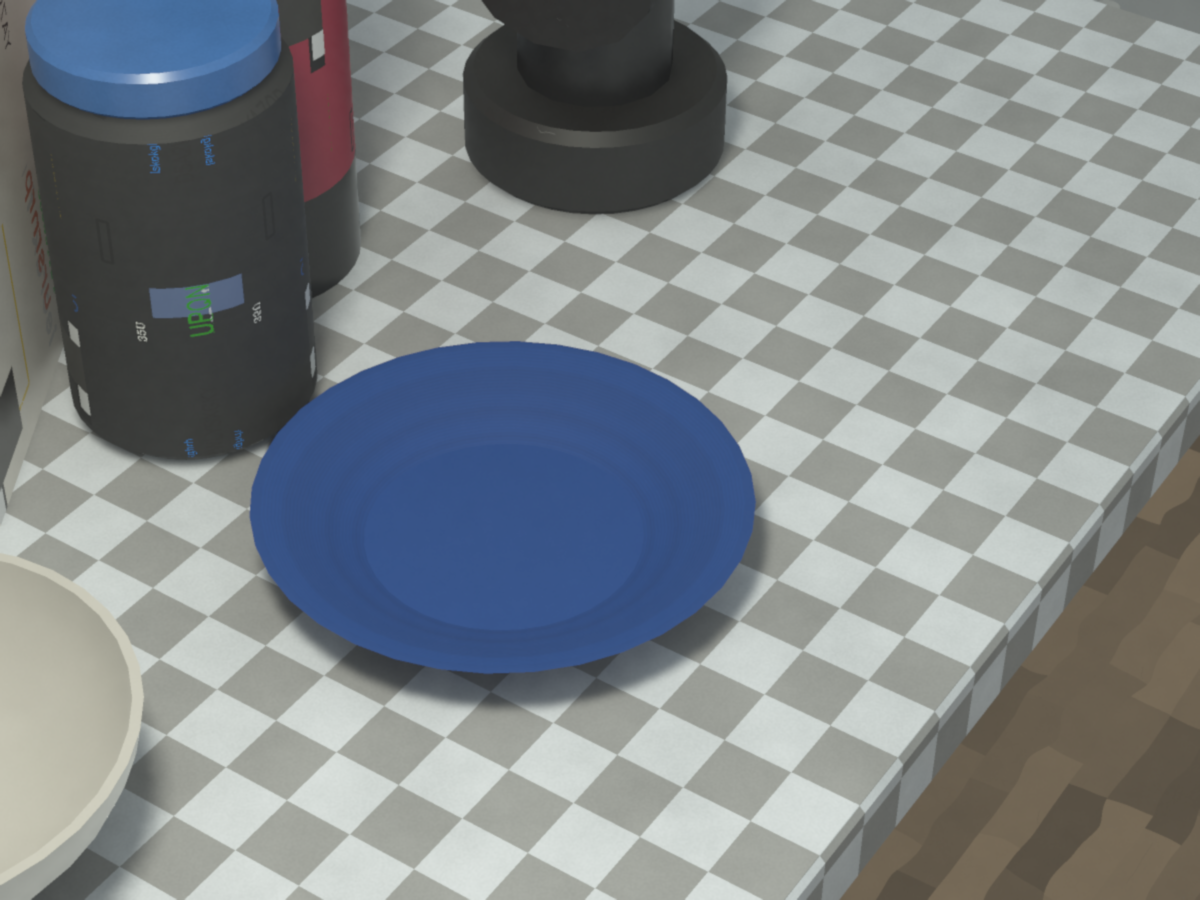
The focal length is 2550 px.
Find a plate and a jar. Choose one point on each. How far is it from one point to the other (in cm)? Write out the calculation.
Plate: at (502, 507), depth ≈ 78.8 cm
Jar: at (173, 218), depth ≈ 74.4 cm
Gap in the image plane ≈ 12.7 cm
Depth gap = 78.8 - 74.4 = 4.4 cm
Straight-line distance = √(gap in the image plane² + depth gap²) = √(12.7² + 4.4²) = 13.4 cm
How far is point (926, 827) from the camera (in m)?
1.943
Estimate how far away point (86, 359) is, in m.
0.790
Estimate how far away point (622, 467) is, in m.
0.800
